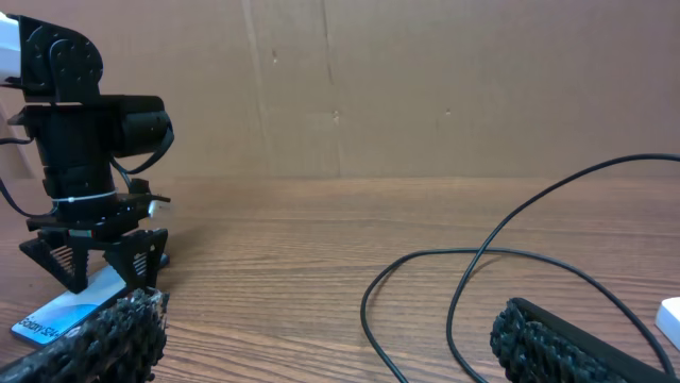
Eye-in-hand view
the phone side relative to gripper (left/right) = left
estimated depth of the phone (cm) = 38.7
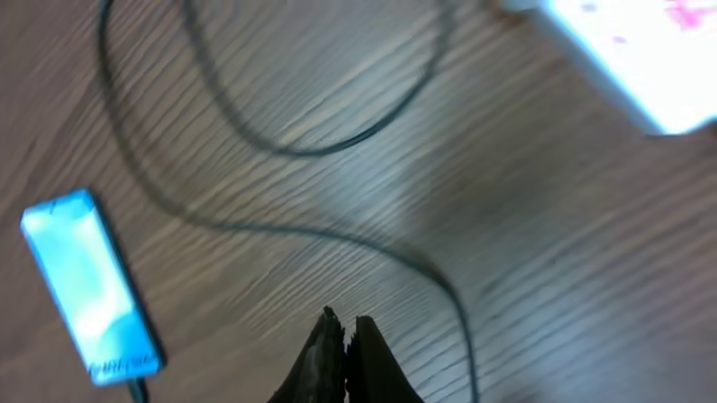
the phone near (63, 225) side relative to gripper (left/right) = left
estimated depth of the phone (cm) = 28.3
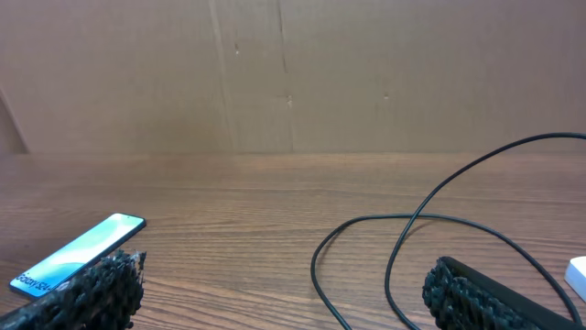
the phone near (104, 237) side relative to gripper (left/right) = left
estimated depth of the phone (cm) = 43.0
